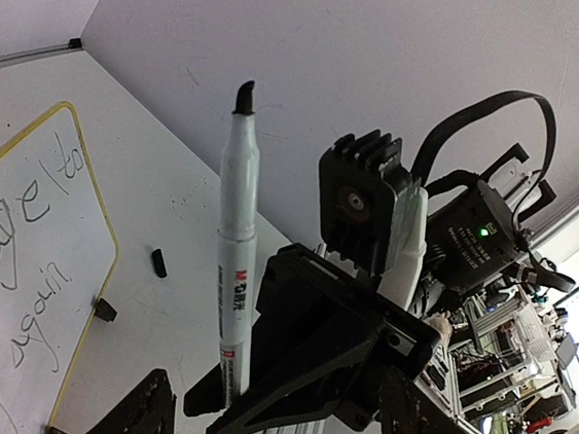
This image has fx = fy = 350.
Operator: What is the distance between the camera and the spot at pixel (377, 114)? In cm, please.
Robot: Looks like 61.8 cm.
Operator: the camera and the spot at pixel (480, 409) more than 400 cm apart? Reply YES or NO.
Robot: NO
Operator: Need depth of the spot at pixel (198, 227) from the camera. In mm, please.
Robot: The depth is 577 mm.
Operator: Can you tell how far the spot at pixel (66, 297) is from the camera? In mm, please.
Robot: About 286 mm.
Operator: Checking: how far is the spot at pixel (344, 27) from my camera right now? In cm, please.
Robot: About 55.7 cm.
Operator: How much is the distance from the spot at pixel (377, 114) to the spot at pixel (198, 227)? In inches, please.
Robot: About 15.0 in.
